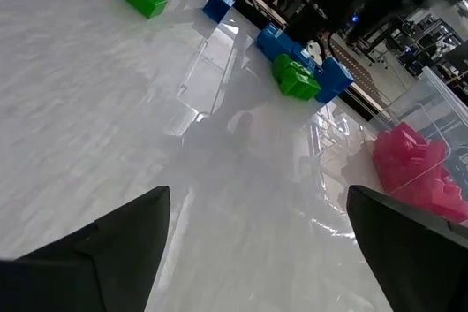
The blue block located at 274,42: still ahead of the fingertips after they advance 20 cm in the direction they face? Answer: Yes.
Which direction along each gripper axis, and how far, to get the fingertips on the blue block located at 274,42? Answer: Right by 6.2 cm, up by 6.2 cm, forward by 41.3 cm.
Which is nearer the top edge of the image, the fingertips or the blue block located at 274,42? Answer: The blue block located at 274,42.
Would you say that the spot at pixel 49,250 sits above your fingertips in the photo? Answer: No.
